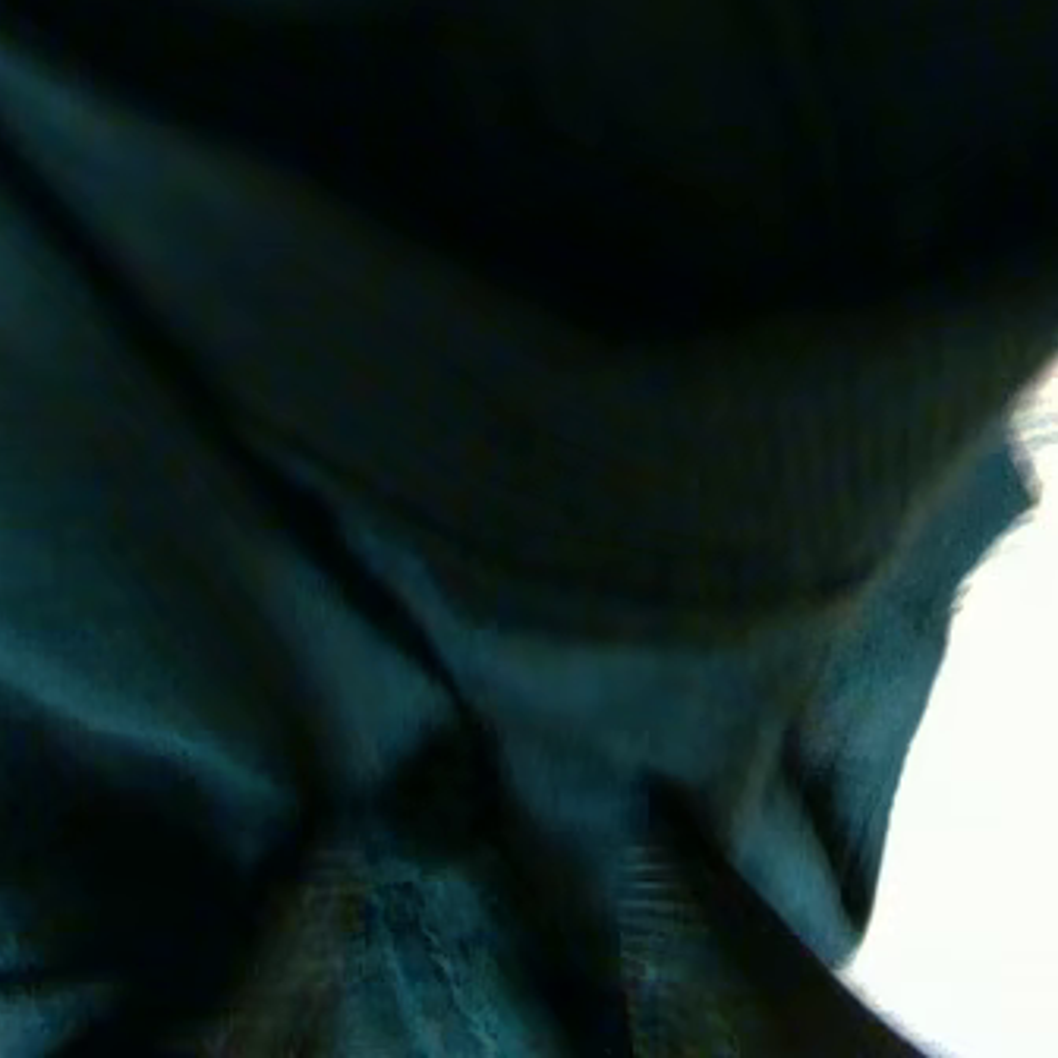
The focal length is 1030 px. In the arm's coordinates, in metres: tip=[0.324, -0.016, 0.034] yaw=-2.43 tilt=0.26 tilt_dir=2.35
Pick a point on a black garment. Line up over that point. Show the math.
Black garment: pixel (250, 351)
Spot straight below the gripper: (483, 622)
Gap right in the image ≈ -0.024 m
Gap up in the image ≈ 0.032 m
Image right, in the arm's axes = (cos(yaw), sin(yaw)) = (cos(-2.43), sin(-2.43)) = (-0.757, -0.653)
Image up, in the arm's axes = (-sin(yaw), cos(yaw)) = (0.653, -0.757)
Move = gap right × image right + gap up × image up = -0.024 × (-0.757, -0.653) + 0.032 × (0.653, -0.757) = (0.039, -0.009) m
New position = tip + move = (0.324, -0.016) + (0.039, -0.009) = (0.363, -0.025) m
Distance to move = √(0.039² + (-0.009)²) = 0.040 m
Already lined up (within 0.02 m)? 0.040 ≥ 0.02, so no
